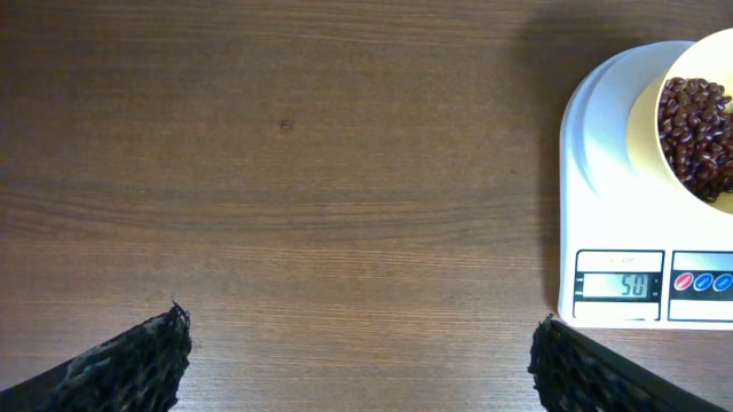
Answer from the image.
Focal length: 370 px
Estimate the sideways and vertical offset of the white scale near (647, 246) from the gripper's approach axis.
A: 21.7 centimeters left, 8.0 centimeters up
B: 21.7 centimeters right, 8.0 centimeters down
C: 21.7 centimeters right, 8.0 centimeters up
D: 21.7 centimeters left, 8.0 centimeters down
B: 21.7 centimeters right, 8.0 centimeters down
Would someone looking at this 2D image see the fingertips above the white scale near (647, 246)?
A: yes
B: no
B: no
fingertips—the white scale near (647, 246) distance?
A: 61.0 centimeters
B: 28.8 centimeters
B: 28.8 centimeters
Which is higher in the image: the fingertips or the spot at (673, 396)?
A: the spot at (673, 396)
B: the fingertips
B: the fingertips
